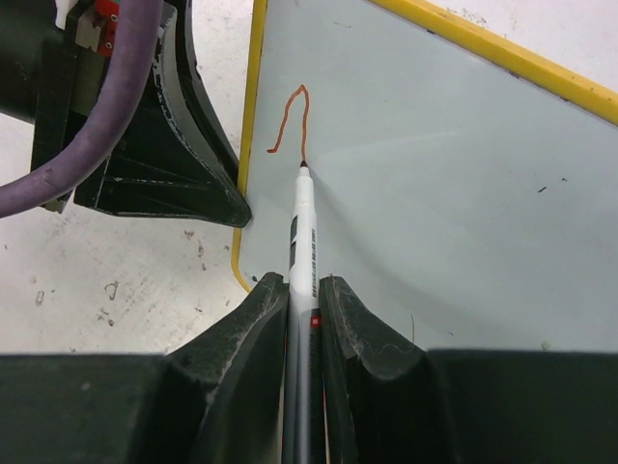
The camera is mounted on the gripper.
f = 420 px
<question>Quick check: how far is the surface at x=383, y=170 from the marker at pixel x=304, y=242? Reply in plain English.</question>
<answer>About 4 cm.</answer>
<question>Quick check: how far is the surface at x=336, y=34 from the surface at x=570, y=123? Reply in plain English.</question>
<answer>About 8 cm.</answer>
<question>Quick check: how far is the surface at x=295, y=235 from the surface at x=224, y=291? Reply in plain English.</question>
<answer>About 18 cm.</answer>
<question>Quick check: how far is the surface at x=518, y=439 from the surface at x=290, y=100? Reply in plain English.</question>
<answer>About 15 cm.</answer>
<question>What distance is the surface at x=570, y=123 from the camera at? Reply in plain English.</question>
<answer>Maybe 11 cm.</answer>
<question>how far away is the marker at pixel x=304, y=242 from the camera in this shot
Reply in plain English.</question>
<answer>I'd estimate 15 cm.</answer>
